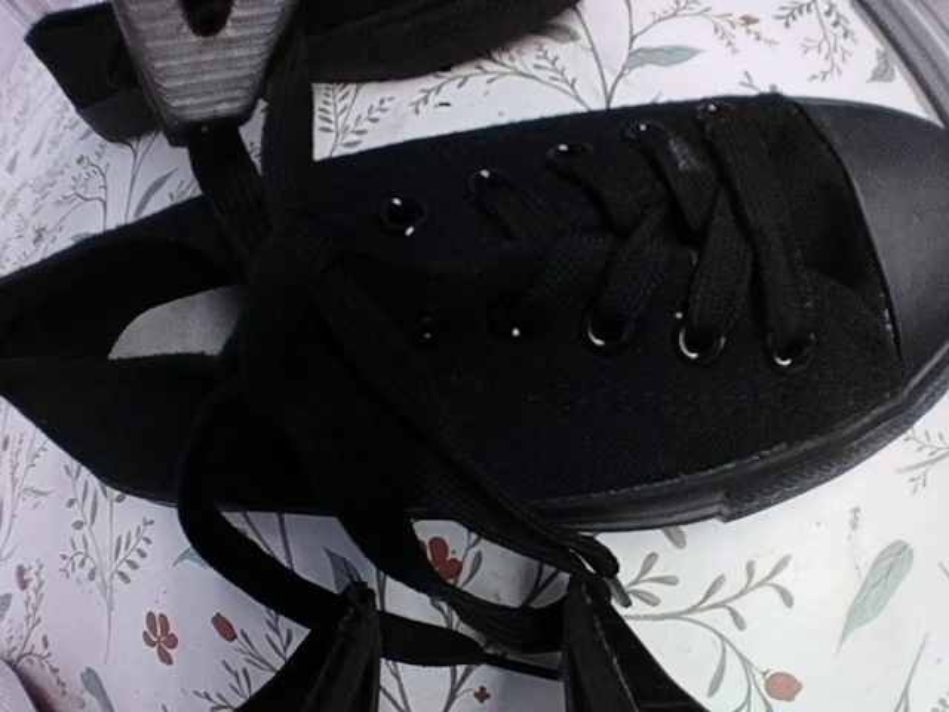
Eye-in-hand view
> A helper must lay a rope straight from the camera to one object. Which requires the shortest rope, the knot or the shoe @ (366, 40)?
the knot
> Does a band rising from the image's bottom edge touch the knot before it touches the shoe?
yes
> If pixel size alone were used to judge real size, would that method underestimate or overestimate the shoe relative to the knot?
underestimate
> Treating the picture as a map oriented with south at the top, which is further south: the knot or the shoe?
the shoe
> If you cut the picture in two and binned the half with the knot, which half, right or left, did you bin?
left
